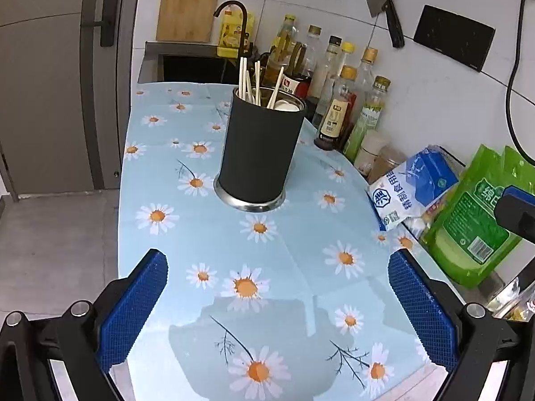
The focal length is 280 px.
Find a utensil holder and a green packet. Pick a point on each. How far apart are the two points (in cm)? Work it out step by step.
Utensil holder: at (260, 144), depth: about 36.6 cm
Green packet: at (466, 240), depth: about 37.3 cm
Offset in the image plane: about 36.5 cm
Depth offset = 37.3 - 36.6 = 0.7 cm
Distance = sqrt(offset in the image plane^2 + depth offset^2) = sqrt(36.5^2 + 0.7^2) = 36.5 cm
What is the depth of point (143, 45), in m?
1.078
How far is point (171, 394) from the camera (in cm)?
18.5
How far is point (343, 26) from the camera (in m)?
0.694
